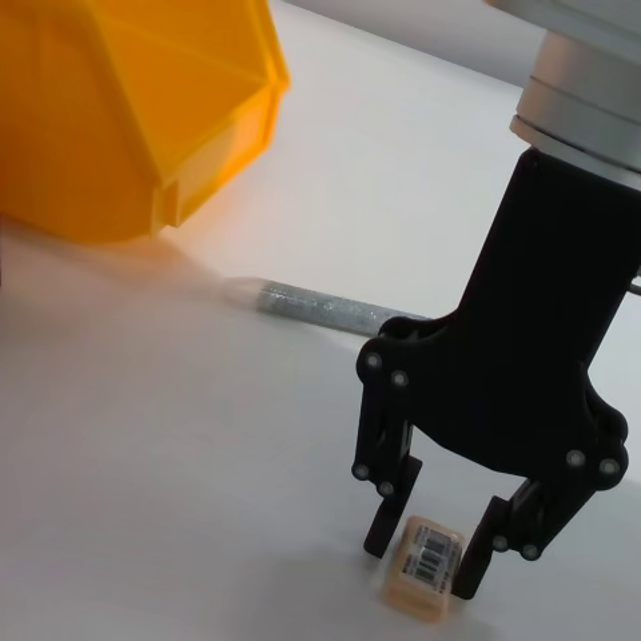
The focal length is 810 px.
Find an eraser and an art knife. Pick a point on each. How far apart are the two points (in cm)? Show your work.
Eraser: at (425, 568), depth ≈ 28.3 cm
Art knife: at (322, 305), depth ≈ 37.7 cm
Offset across the image ≈ 10.5 cm
Depth offset = 37.7 - 28.3 = 9.4 cm
Distance = √(offset across the image² + depth offset²) = √(10.5² + 9.4²) = 14.1 cm
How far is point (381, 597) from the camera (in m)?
0.280
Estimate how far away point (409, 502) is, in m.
0.315
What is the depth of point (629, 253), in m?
0.208
